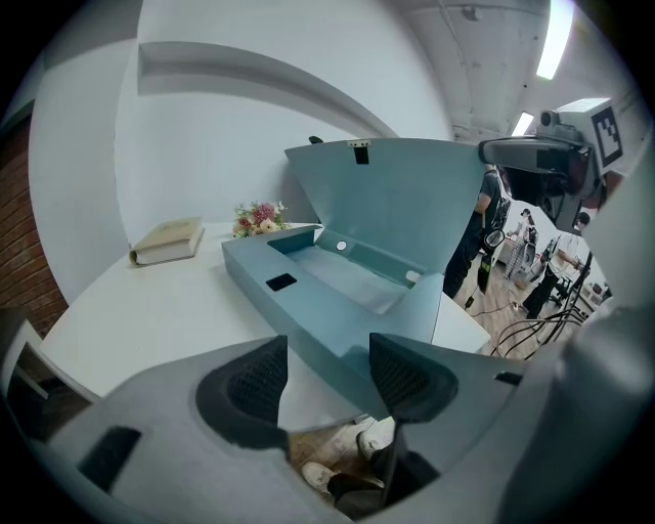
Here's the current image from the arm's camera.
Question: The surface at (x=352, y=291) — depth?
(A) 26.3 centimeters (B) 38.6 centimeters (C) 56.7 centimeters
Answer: (A)

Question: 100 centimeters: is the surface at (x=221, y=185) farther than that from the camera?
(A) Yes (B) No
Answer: (B)

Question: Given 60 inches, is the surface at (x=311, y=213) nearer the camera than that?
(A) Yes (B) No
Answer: (A)

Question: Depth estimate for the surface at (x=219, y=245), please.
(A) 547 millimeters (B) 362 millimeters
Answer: (B)

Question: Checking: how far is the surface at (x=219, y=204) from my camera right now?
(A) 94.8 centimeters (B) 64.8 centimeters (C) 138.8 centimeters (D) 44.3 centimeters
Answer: (B)

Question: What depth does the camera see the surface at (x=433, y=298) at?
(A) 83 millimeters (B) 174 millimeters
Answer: (B)

